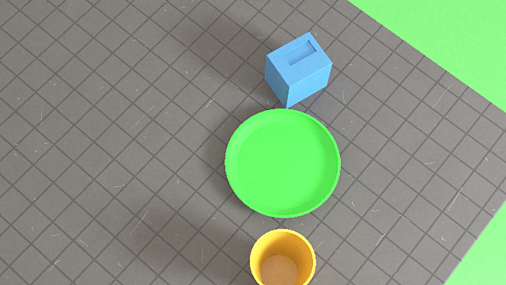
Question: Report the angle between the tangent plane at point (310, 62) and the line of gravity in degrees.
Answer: 89

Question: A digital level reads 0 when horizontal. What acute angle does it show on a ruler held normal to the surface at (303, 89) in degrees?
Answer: 0

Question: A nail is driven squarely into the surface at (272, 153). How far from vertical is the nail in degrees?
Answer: 0

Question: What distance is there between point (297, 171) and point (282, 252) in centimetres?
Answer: 10.8

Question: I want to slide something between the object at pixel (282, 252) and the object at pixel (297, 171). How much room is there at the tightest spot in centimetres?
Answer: 3.8

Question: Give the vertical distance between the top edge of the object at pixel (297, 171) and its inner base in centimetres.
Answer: 1.1

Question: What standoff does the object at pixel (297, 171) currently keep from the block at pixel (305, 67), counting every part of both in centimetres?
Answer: 0.6

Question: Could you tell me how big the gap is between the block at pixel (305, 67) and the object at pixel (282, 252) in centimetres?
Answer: 18.0

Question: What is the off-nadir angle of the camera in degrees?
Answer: 21

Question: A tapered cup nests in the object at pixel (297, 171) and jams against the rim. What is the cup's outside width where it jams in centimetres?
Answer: 13.9

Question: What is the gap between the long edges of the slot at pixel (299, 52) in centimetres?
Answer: 1.9

